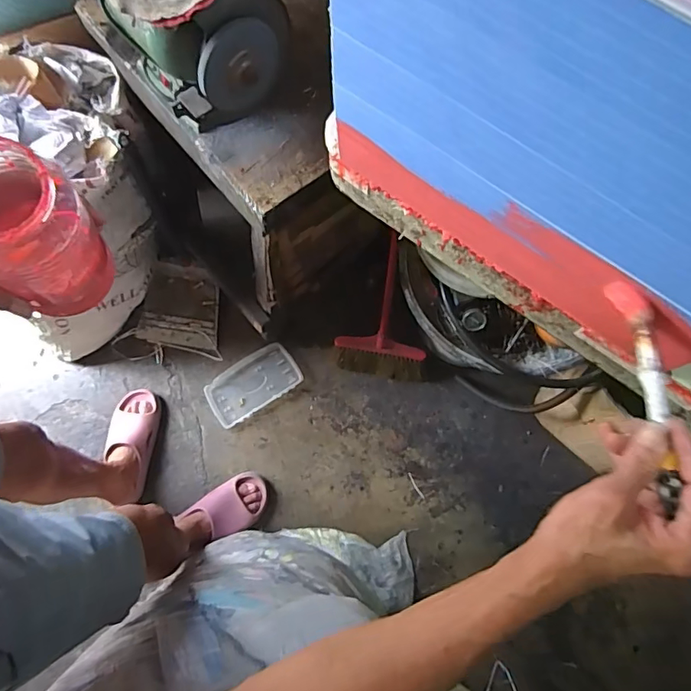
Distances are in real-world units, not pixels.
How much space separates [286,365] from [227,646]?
2.546 feet

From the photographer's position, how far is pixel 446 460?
1.290 metres

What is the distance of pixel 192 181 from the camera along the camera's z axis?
56.83 inches

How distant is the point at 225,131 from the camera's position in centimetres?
72.5

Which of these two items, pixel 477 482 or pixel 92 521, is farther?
pixel 477 482

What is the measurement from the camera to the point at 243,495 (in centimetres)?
123.3

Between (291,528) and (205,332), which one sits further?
(205,332)

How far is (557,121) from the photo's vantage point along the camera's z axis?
281 millimetres

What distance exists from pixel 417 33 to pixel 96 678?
0.781 meters

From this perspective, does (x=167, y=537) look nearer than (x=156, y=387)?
Yes

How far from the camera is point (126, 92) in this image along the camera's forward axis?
0.900 metres

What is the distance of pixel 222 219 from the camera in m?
1.513

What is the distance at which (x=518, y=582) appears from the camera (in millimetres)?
326

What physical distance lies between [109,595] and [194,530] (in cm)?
58.3

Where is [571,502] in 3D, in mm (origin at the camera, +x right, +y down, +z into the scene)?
(149, 103, 321)

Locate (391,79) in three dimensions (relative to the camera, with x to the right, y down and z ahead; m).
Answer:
(0.032, -0.187, 0.342)

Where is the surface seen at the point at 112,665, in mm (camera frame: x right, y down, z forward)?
(-305, 419, 638)

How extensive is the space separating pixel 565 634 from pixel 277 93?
1355 mm

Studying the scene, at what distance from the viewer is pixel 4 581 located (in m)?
0.495

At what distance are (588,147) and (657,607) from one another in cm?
132.3

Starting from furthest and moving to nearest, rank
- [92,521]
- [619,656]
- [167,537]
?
1. [619,656]
2. [167,537]
3. [92,521]

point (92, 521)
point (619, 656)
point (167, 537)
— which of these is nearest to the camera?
point (92, 521)

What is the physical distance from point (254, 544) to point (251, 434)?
0.347 metres
